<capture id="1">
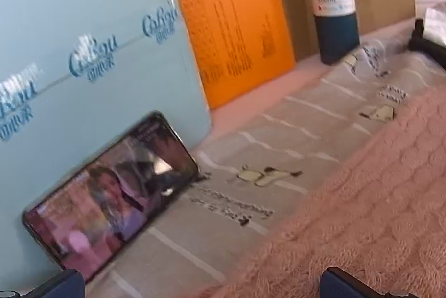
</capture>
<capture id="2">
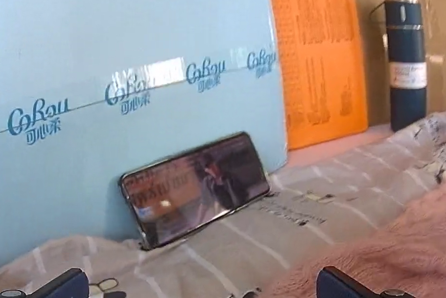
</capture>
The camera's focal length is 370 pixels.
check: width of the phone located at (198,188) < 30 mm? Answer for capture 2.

No

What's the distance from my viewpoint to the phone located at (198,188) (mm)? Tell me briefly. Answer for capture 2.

I'd say 356 mm.

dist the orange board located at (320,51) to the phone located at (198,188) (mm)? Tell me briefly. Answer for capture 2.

Estimated: 312 mm.

